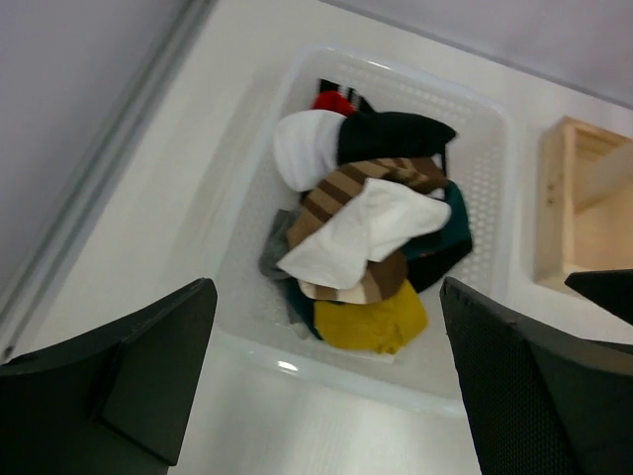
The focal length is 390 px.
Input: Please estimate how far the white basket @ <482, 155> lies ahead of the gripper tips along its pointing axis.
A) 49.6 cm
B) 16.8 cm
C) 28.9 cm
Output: C
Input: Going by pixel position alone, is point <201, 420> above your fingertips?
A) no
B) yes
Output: A
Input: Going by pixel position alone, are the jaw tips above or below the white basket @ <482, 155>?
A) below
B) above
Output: A
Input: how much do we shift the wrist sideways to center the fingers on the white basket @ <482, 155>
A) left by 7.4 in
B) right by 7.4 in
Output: B
